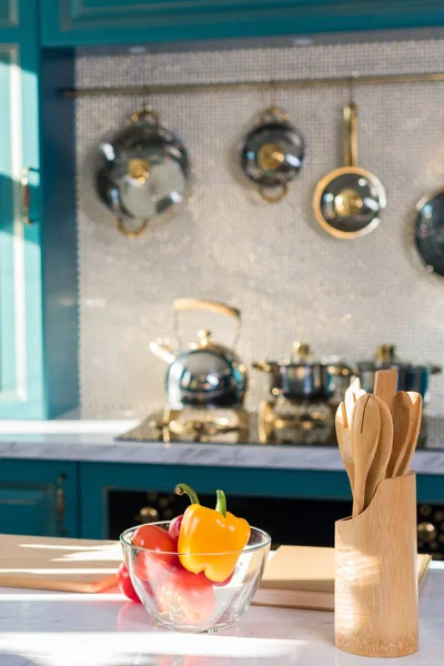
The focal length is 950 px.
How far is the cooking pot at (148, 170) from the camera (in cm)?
287.3
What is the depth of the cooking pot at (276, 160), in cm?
280.7
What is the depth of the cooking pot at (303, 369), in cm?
250.6
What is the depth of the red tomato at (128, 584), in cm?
119.5
